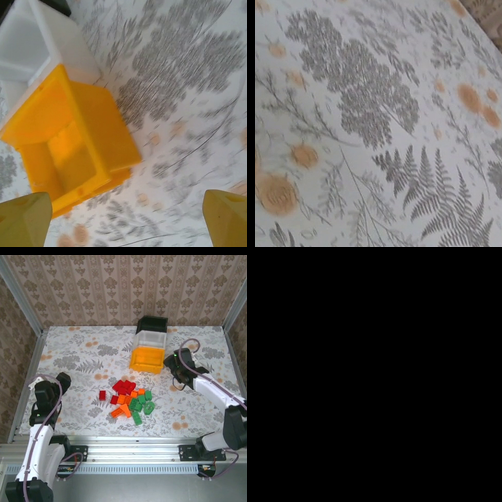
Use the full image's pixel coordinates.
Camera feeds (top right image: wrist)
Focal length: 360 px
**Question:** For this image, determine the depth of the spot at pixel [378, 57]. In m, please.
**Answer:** 0.377

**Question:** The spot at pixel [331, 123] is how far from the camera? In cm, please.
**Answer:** 30.2

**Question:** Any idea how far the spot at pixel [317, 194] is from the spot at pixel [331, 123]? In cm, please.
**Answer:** 6.5

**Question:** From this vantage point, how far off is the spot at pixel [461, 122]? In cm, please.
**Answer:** 41.8

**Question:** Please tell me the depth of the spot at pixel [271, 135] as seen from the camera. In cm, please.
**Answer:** 26.4

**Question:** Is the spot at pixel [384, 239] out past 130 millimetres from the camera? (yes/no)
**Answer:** Yes.

